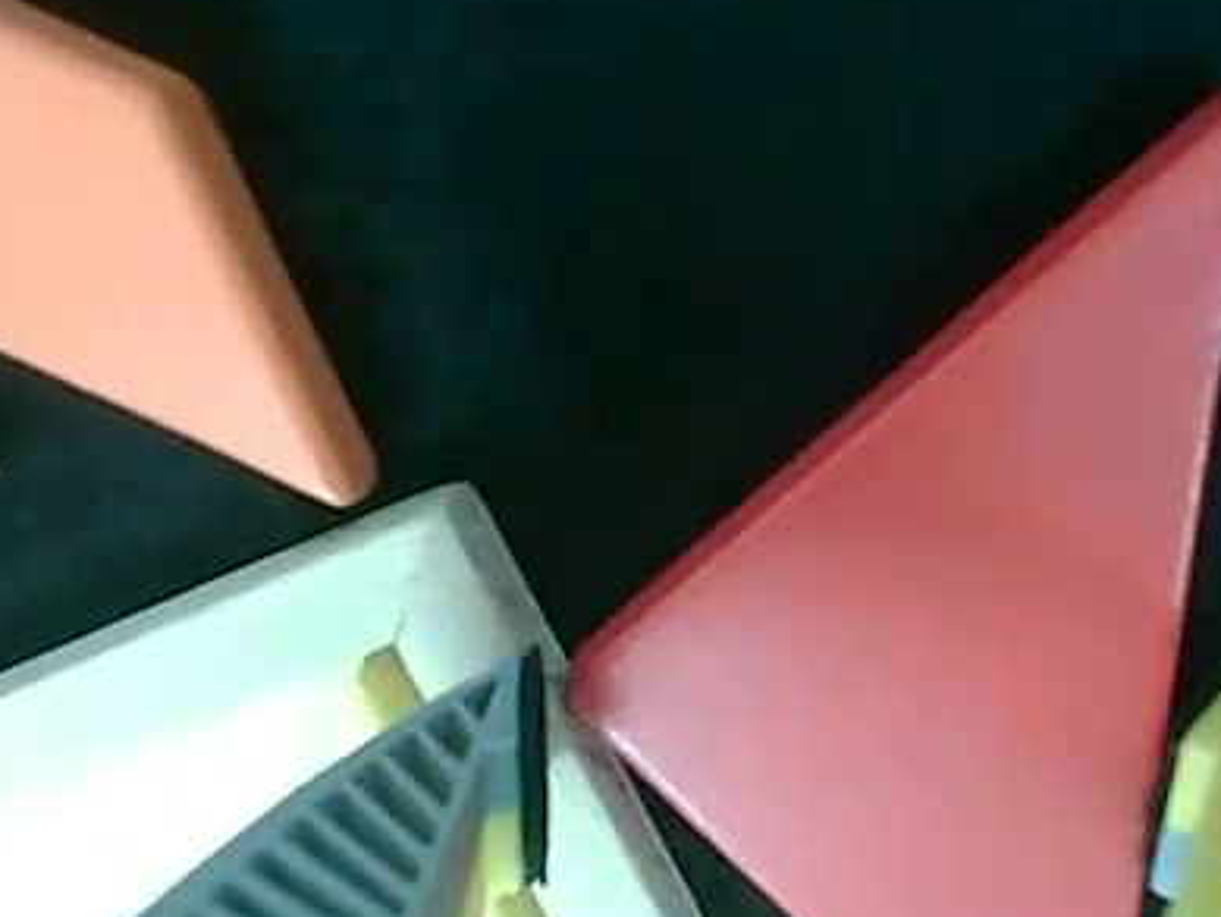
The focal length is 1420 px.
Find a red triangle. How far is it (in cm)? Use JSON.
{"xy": [955, 664], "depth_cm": 11.3}
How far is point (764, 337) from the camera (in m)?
0.115
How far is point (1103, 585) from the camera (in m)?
0.109
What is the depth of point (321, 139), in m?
0.115
